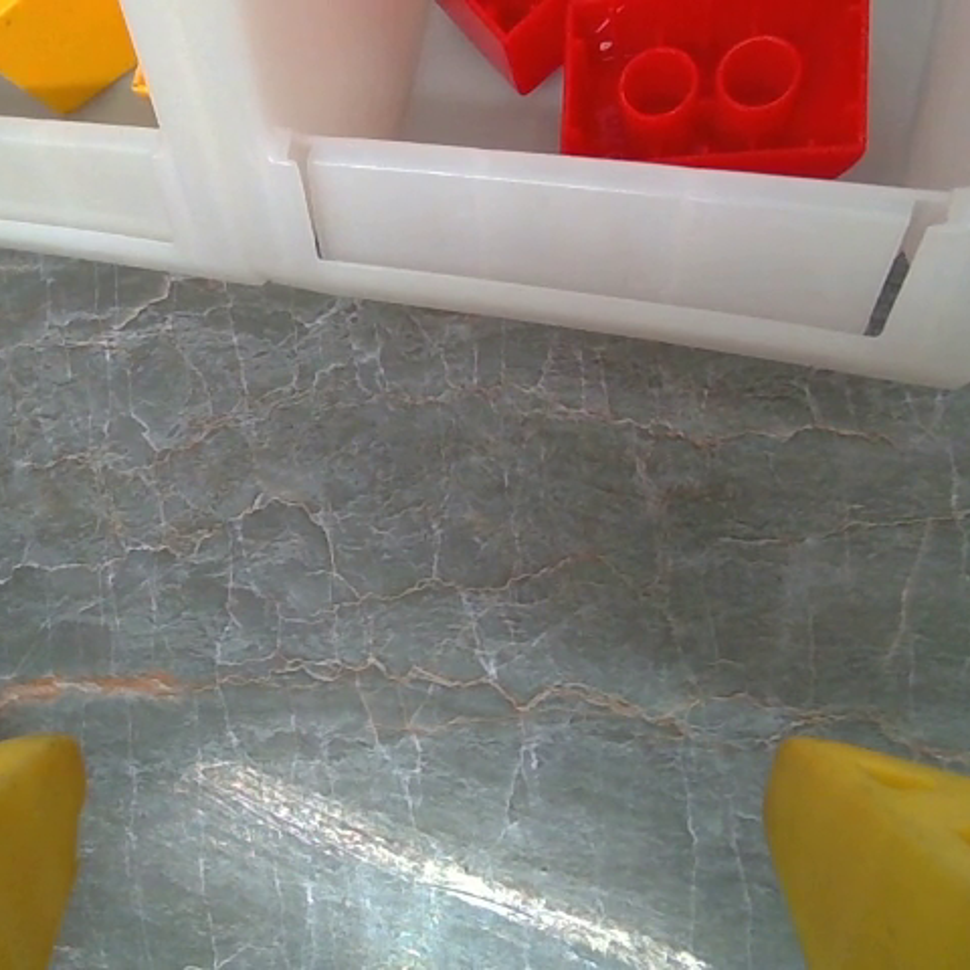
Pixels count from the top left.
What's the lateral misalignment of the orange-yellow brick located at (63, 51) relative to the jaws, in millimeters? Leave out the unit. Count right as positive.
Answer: -83
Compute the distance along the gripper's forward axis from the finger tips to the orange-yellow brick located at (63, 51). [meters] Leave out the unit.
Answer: 0.136
